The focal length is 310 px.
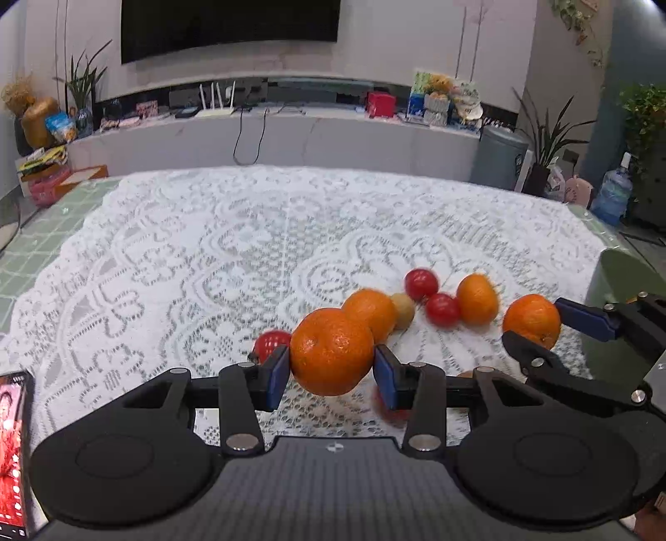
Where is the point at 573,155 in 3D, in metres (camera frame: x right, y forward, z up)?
(1.796, 1.682, 0.925)

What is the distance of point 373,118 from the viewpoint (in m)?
1.388

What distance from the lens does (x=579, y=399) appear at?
0.099m

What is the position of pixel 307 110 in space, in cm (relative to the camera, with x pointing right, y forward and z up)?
(-13.6, 142.4, 85.7)

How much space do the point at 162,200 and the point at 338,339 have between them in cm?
39.7

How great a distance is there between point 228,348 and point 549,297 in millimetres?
339

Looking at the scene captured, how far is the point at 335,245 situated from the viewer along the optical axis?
0.338 meters

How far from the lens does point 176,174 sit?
0.480 meters

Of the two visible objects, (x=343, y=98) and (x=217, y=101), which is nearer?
(x=217, y=101)

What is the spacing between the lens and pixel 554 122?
1436 mm

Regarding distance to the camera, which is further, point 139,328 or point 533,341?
point 139,328

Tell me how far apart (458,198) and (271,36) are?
1.370m

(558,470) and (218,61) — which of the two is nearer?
(558,470)

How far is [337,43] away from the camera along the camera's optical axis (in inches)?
50.41

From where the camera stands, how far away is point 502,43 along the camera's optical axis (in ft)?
4.015

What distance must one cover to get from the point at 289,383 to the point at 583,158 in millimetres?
2644

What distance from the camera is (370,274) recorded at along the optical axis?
0.304 metres
